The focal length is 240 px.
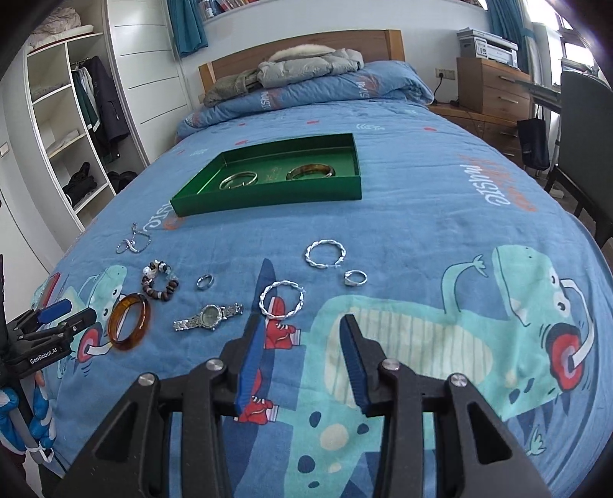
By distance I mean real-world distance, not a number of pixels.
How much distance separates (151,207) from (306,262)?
41.2 cm

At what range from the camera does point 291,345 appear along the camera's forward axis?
0.561ft

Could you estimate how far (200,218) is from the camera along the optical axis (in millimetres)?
332

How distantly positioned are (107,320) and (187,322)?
0.522 feet

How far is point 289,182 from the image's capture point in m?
0.289

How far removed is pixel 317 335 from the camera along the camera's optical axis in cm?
17.4

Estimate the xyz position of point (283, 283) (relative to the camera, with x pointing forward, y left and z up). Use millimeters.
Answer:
(213, 18, -23)

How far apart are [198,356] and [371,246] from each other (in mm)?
191

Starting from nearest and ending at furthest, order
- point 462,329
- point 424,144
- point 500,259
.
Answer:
point 462,329, point 500,259, point 424,144

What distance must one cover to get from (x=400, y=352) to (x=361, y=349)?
8.5 cm

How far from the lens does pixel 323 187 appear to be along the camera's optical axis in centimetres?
28.7

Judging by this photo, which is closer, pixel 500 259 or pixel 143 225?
pixel 500 259

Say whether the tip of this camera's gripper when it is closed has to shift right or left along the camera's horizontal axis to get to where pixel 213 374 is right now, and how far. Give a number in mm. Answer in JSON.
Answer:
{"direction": "left", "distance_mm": 32}

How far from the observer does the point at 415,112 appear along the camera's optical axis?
75.0 centimetres

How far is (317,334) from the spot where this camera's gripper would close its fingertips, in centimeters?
5.1

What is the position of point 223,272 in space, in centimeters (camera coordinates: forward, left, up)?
(23.7, 8.3, -1.5)

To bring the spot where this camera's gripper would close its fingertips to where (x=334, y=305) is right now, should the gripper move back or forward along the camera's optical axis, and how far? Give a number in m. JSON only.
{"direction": "forward", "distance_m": 0.060}

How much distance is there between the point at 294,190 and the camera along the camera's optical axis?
0.296 meters

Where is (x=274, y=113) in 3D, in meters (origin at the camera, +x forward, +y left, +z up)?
(1.069, 0.156, 0.765)

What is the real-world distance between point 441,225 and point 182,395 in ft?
0.887

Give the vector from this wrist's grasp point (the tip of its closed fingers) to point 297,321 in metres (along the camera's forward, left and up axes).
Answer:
(0.055, 0.006, -0.015)

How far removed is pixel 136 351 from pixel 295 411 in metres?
0.181

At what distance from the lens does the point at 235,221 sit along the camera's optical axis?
302mm

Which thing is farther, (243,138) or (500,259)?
(243,138)

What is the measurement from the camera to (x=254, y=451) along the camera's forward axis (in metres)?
0.116

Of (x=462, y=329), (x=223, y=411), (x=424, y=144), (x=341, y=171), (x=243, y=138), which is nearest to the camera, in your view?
(x=223, y=411)

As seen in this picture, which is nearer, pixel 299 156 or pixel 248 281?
pixel 248 281
